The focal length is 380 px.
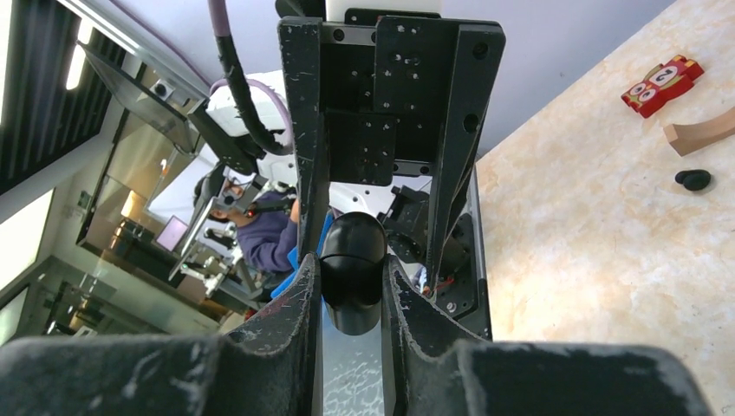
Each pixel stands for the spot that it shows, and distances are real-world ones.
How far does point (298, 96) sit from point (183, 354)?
0.547 feet

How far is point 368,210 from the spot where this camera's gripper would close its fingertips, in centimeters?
36.5

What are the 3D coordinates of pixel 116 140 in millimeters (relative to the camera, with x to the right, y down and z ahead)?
(-2882, -800, 4259)

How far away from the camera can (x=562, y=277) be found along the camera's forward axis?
1.343 ft

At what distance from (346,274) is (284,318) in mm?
36

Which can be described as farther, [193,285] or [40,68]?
[193,285]

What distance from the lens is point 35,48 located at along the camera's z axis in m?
2.848

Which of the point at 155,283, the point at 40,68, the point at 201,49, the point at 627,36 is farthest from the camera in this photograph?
the point at 155,283

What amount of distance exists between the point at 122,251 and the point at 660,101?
16.760ft

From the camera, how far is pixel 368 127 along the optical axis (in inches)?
8.14

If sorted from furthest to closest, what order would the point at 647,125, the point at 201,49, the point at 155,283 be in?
the point at 155,283
the point at 201,49
the point at 647,125

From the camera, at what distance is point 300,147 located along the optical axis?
0.607ft

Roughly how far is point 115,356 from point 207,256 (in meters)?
3.768

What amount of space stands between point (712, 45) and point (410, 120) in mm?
460

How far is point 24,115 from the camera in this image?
3.168m

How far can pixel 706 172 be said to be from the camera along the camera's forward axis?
1.111 feet

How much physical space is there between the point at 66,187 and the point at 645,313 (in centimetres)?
542.6

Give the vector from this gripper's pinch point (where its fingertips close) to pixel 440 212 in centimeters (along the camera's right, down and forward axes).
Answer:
(3.9, -1.9, 3.0)

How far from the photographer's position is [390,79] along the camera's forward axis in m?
0.189

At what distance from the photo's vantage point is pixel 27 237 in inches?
158.90

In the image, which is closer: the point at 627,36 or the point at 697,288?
the point at 697,288

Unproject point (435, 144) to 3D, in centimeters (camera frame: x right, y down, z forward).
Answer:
(3.7, -3.7, 20.7)

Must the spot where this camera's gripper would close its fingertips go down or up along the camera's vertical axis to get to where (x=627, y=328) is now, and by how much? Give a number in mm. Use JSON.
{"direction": "down", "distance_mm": 81}

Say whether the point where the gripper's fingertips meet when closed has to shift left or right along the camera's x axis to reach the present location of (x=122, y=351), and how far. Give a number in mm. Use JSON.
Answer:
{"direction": "left", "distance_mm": 18}

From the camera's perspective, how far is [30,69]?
292.1cm

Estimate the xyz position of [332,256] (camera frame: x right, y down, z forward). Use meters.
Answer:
(-0.012, 0.016, 0.132)
